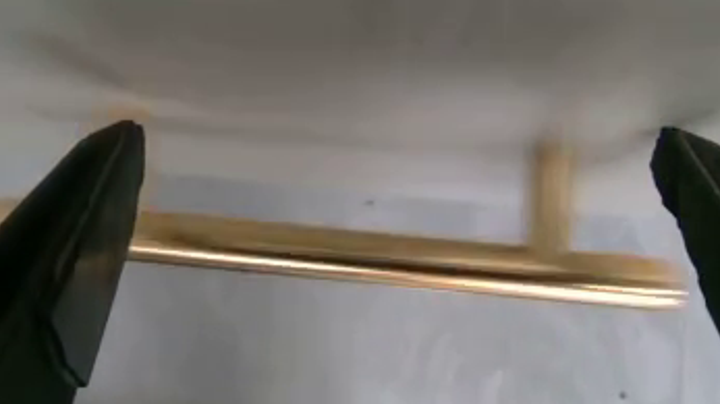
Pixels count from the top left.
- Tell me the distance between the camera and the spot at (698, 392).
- 57.6 centimetres
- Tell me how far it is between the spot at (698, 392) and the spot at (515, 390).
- 15.5 centimetres
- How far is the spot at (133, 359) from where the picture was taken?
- 56.8 centimetres
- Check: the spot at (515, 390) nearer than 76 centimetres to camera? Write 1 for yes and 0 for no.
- 1
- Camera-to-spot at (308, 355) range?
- 56.9 centimetres
